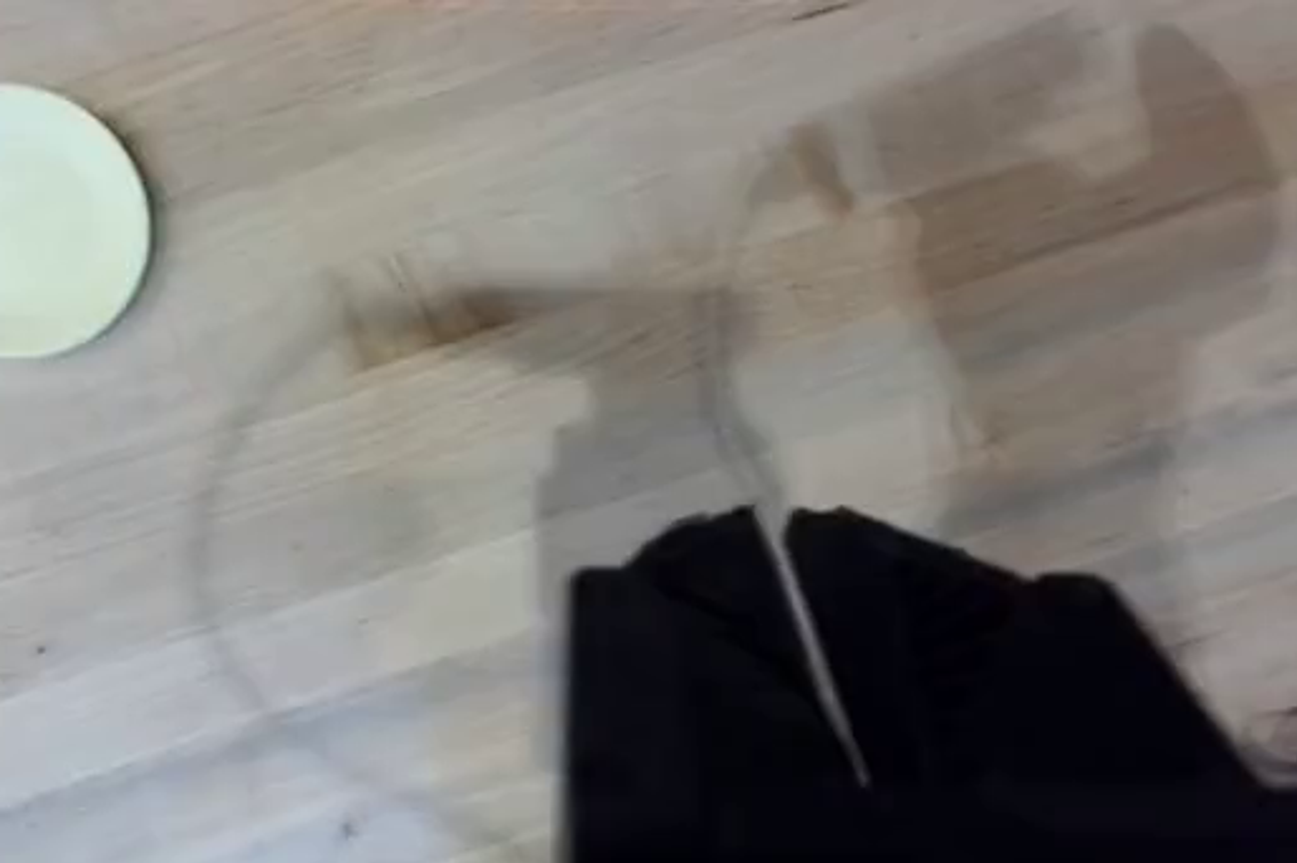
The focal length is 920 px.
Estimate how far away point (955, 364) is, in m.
0.427
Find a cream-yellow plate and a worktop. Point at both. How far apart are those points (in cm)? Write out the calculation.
Cream-yellow plate: pixel (11, 218), depth: about 39.9 cm
Worktop: pixel (523, 230), depth: about 41.2 cm
Offset in the image plane: about 22.2 cm
Depth offset = 41.2 - 39.9 = 1.3 cm
Total distance = sqrt(offset in the image plane^2 + depth offset^2) = sqrt(22.2^2 + 1.3^2) = 22.2 cm
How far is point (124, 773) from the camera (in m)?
0.422
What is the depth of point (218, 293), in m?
0.408
